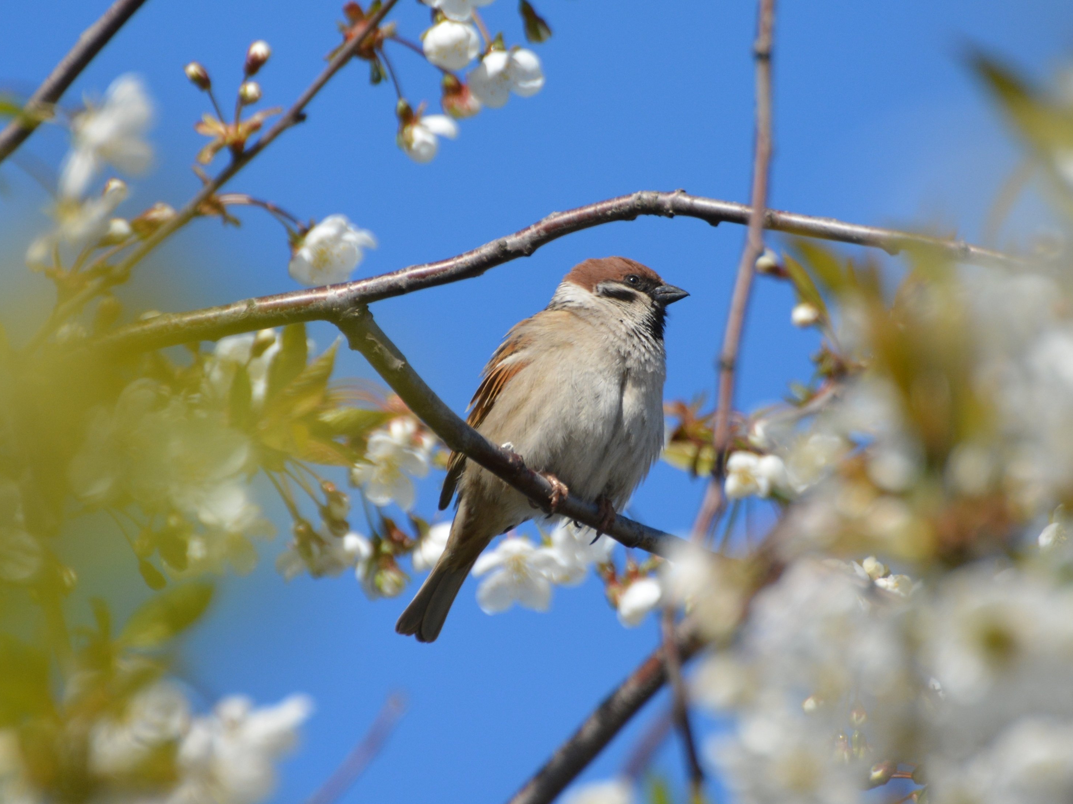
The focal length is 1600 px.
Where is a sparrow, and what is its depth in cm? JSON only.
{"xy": [560, 414], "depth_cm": 46.6}
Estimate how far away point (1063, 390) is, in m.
0.228
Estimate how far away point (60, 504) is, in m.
0.254
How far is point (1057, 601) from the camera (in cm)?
22.8
